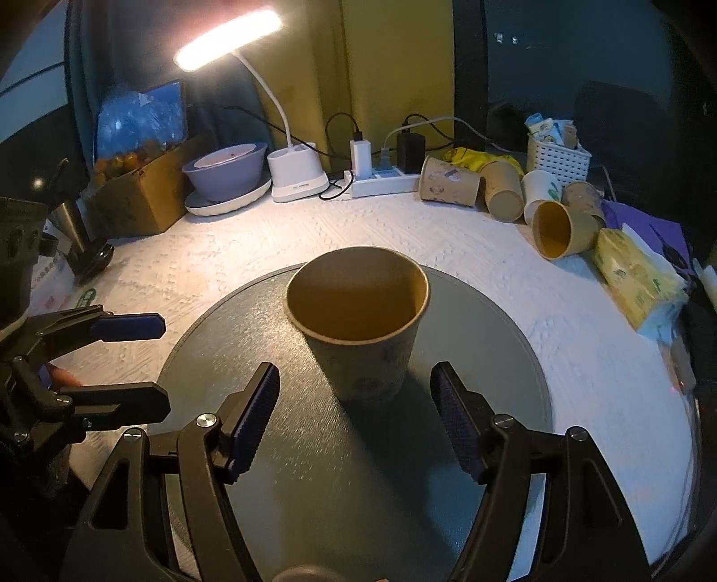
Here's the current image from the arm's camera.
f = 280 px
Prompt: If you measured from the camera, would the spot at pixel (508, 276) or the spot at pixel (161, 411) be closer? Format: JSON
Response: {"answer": "spot at pixel (161, 411)"}

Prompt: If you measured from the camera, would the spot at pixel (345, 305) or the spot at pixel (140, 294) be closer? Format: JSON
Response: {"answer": "spot at pixel (345, 305)"}

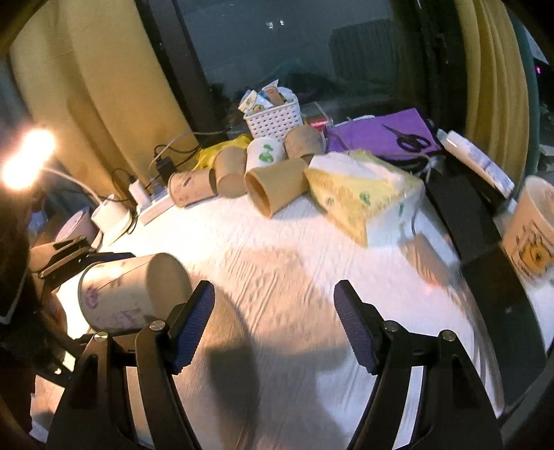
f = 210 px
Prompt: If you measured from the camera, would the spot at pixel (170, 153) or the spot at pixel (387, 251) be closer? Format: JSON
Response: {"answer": "spot at pixel (387, 251)"}

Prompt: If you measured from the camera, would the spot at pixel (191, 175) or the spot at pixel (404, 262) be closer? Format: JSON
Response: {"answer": "spot at pixel (404, 262)"}

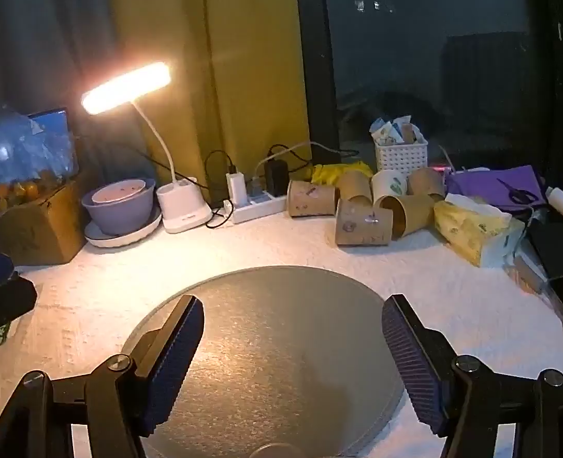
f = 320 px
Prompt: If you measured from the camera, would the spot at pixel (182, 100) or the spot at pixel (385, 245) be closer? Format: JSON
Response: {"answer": "spot at pixel (385, 245)"}

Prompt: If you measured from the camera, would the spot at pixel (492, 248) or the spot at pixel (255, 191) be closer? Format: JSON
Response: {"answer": "spot at pixel (492, 248)"}

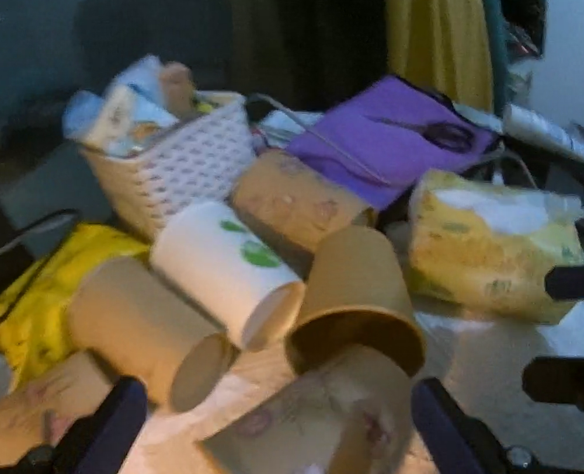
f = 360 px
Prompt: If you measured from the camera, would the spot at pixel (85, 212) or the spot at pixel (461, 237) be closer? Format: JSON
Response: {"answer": "spot at pixel (461, 237)"}

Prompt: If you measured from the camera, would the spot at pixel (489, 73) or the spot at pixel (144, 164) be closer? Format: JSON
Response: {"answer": "spot at pixel (144, 164)"}

